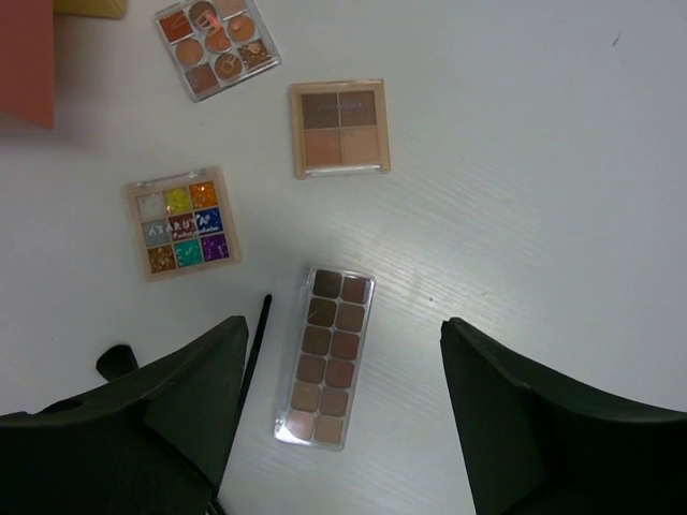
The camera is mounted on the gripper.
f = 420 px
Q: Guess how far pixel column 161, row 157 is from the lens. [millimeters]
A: approx. 302 millimeters
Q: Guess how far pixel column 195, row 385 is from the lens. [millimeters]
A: approx. 98 millimeters
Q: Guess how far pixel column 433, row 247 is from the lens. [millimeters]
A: approx. 315 millimeters
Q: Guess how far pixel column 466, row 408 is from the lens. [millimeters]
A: approx. 118 millimeters
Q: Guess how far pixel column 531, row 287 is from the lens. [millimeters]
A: approx. 320 millimeters
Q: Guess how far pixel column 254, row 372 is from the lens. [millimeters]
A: approx. 308 millimeters
